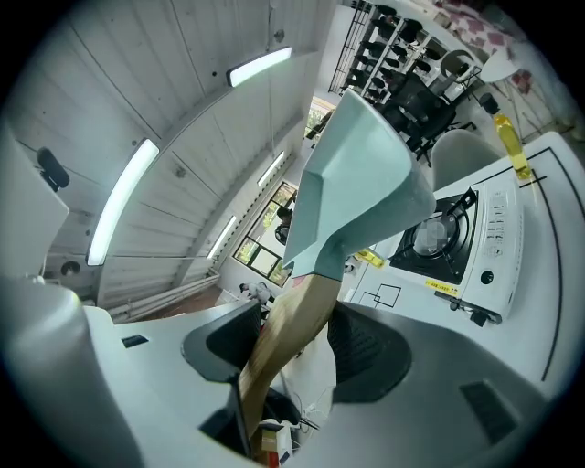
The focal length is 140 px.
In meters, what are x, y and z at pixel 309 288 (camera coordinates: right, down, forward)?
(0.009, 0.030, 0.073)

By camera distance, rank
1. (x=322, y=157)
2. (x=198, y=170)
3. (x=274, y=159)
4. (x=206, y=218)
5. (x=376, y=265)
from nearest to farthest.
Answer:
(x=322, y=157) → (x=376, y=265) → (x=198, y=170) → (x=206, y=218) → (x=274, y=159)

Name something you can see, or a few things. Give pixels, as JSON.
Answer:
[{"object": "portable gas stove", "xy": [458, 241]}]

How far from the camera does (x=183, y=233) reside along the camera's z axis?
7.387 feet

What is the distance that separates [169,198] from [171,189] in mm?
146

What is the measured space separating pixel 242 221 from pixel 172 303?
120.81 inches

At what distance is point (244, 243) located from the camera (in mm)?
4472

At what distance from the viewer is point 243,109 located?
68.01 inches

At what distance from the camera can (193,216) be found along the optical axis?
2288 mm

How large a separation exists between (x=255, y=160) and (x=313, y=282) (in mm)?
3664

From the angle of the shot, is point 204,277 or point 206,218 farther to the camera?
point 204,277

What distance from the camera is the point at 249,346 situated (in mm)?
74

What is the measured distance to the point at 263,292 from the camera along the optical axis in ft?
12.53

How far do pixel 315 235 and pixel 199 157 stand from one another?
92.68 inches

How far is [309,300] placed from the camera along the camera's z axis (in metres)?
0.07

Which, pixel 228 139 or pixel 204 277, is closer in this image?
pixel 228 139

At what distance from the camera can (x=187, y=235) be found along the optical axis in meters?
2.42

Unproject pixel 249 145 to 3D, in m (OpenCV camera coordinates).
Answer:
(-0.923, -1.889, 2.594)
